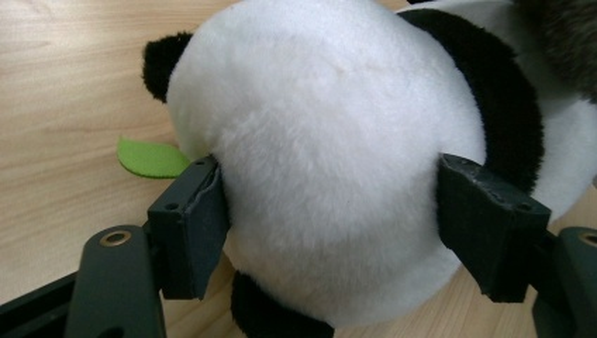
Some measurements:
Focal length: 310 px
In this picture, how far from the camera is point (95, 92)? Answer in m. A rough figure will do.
0.16 metres
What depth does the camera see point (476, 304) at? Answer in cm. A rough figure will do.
20 centimetres
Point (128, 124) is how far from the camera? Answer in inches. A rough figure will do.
6 inches
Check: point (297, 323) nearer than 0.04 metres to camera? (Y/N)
N
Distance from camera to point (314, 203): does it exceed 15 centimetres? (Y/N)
N
